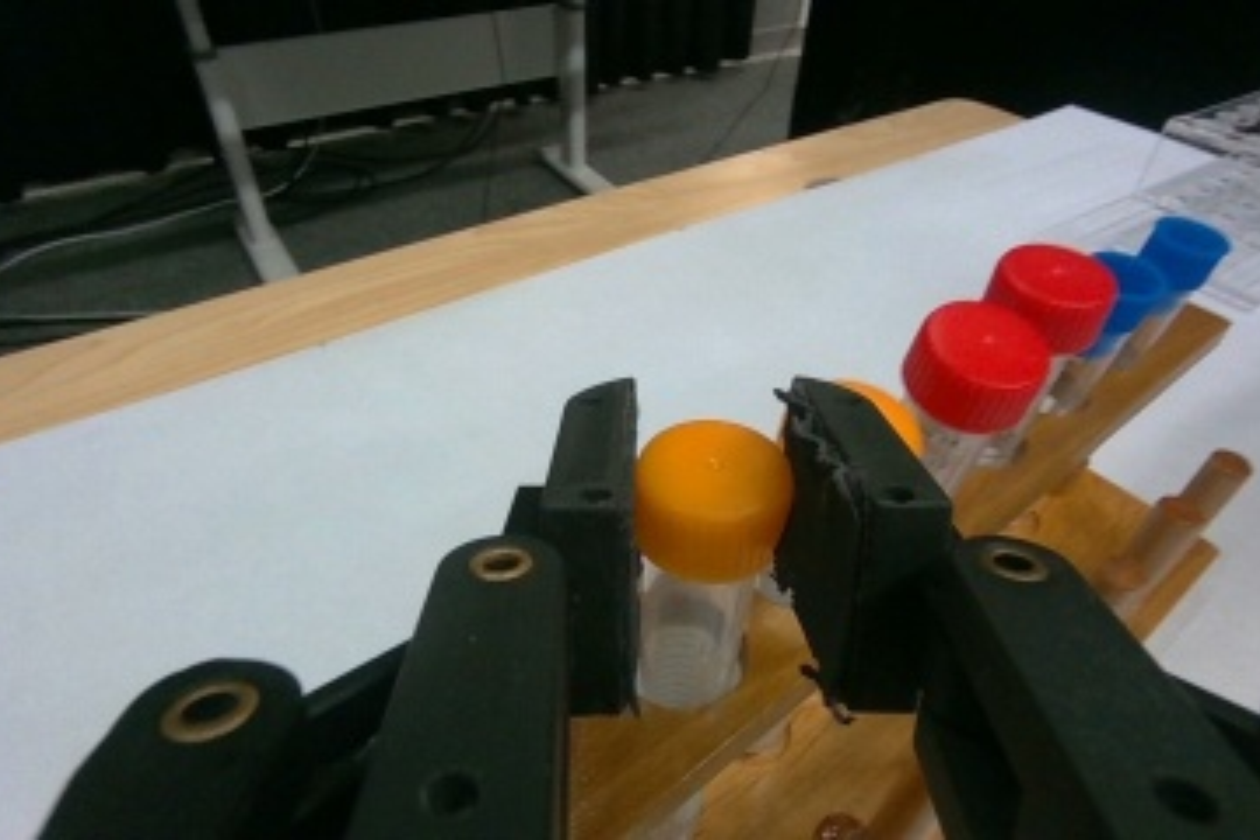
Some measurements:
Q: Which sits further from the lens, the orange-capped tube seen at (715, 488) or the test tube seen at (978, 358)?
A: test tube
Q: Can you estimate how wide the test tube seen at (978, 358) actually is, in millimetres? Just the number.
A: 24
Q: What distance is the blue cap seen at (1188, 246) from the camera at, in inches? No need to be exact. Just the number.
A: 7
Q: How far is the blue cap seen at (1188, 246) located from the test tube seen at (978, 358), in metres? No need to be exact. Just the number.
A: 0.10
